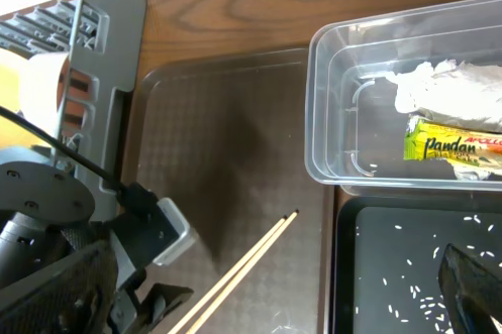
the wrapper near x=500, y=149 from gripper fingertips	26.3 cm
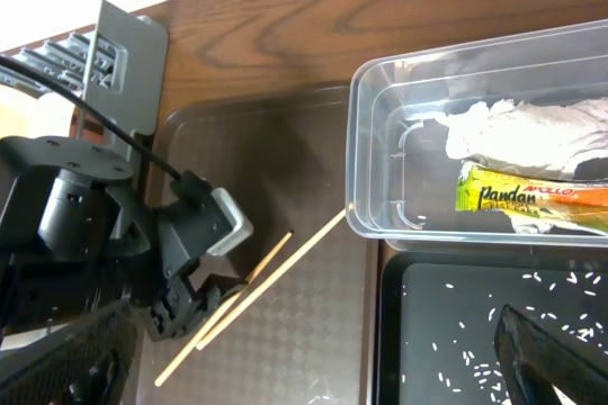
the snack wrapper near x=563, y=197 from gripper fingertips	26.4 cm
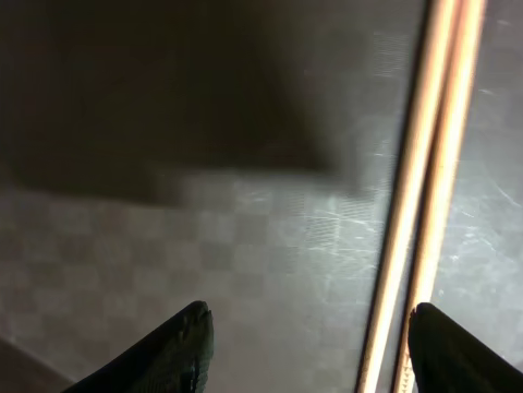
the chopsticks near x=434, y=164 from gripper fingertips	6.7 cm
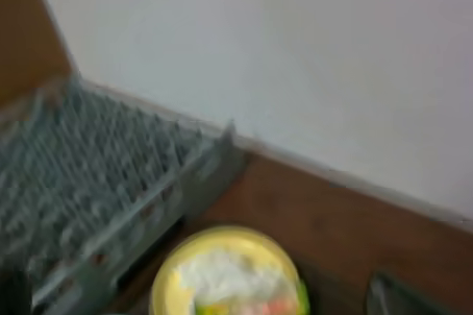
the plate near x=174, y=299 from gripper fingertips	38.1 cm
